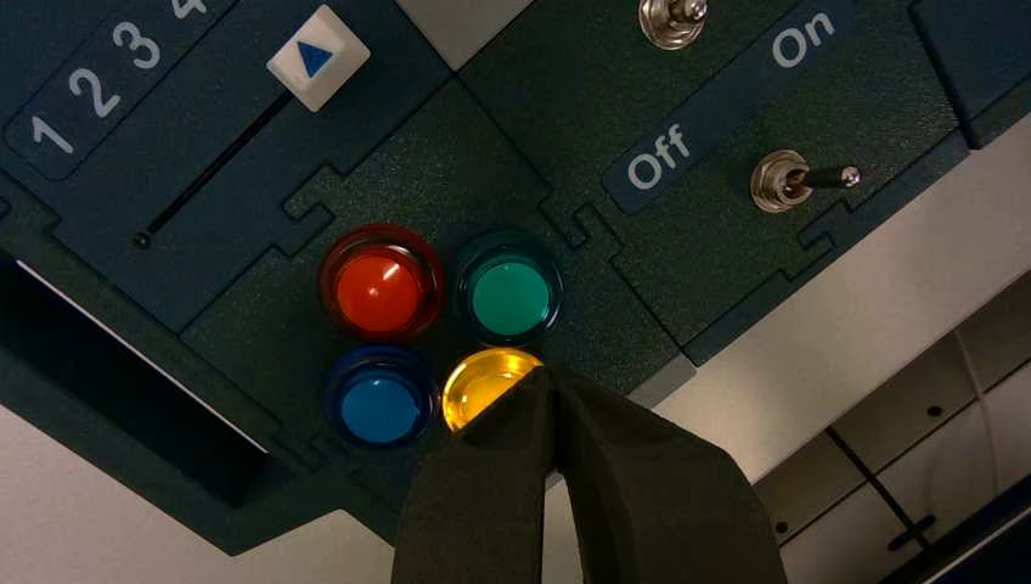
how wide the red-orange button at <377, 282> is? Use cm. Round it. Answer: 2 cm
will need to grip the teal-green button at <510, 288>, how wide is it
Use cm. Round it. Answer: 2 cm
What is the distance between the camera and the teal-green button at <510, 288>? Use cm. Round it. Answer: 14 cm
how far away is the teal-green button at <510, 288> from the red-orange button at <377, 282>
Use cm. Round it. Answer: 3 cm
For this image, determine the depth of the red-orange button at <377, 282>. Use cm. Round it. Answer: 13 cm
